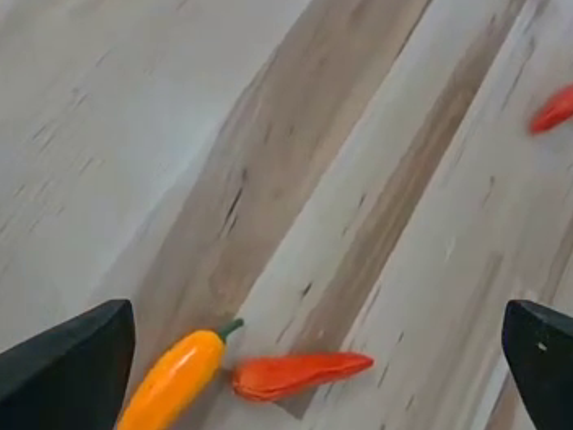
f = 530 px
To line the gripper up with the yellow-orange pepper at 173,383, it should move 42 millimeters left and 42 millimeters down.
Distance from the claw tips to the red pepper at 568,101 is estimated at 226 millimeters.
The estimated depth of the yellow-orange pepper at 173,383 from the camera is 161 millimeters.
